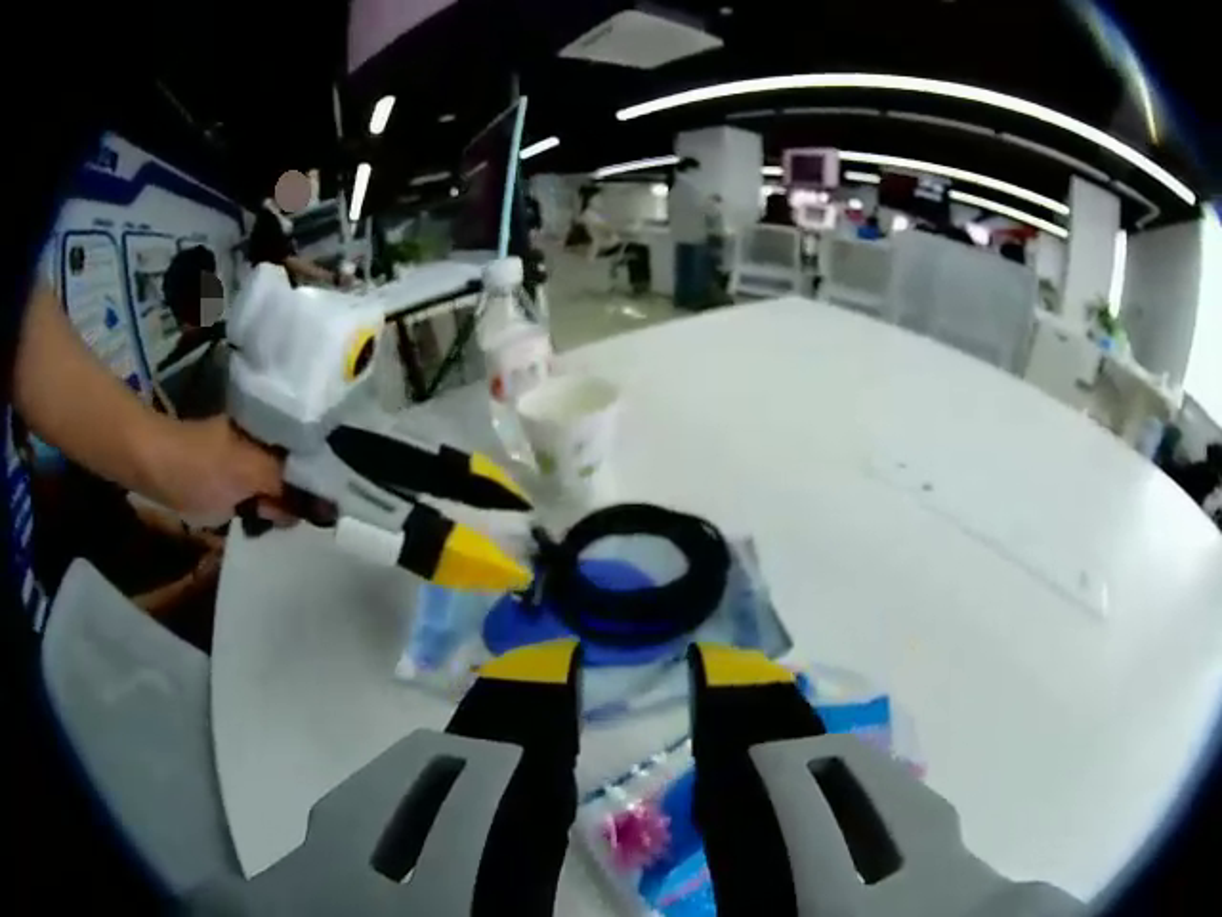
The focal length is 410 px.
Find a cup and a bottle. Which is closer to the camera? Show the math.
Cup: at (566, 430), depth: about 25.8 cm
Bottle: at (516, 342), depth: about 29.7 cm
Comparison: 25.8 < 29.7
Answer: cup
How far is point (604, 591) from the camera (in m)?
0.21
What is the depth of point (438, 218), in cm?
425.8
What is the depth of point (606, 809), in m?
0.13
